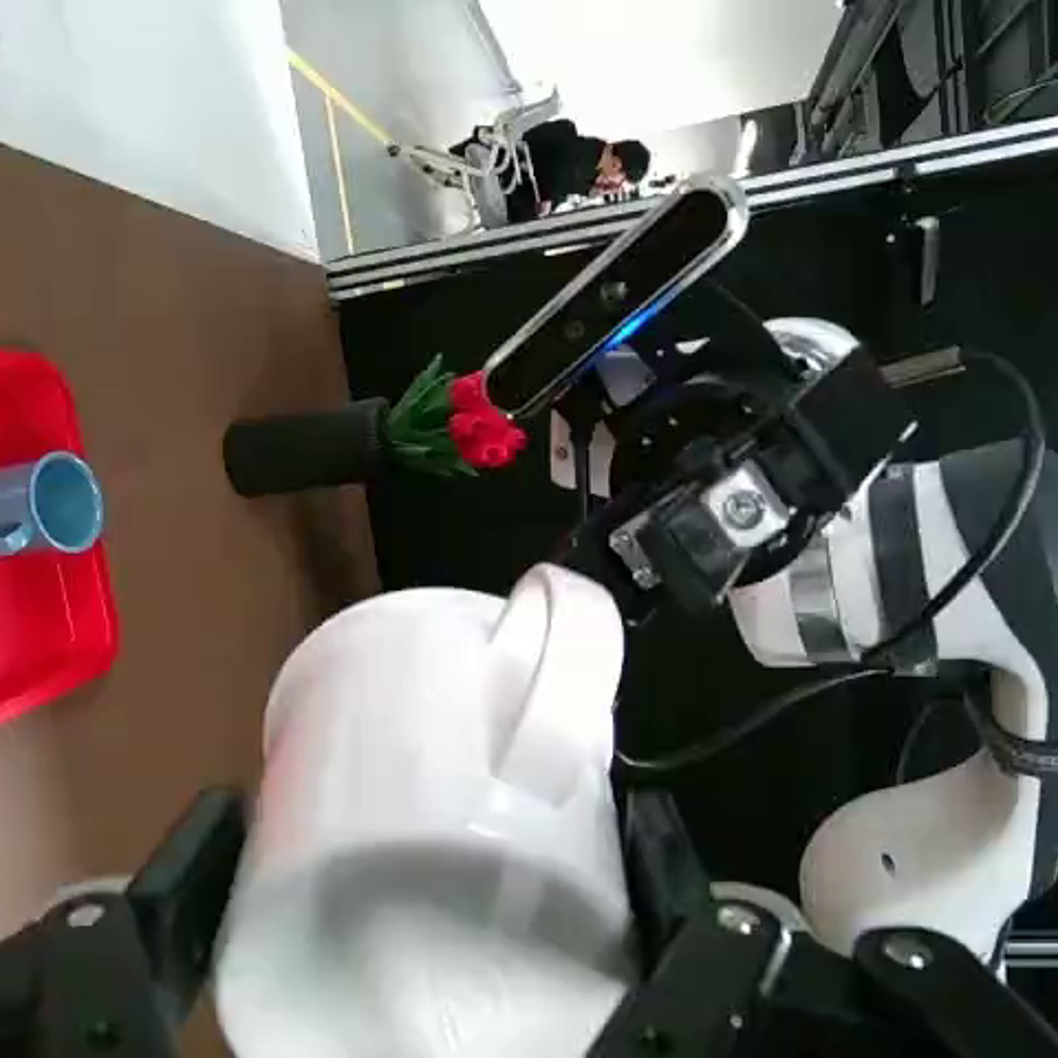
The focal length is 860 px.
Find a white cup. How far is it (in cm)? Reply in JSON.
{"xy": [428, 902], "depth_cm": 12.0}
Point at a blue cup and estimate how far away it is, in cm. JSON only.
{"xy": [42, 505], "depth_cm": 64.3}
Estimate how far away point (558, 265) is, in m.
1.301
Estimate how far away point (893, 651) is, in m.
0.395
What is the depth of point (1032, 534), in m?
0.379
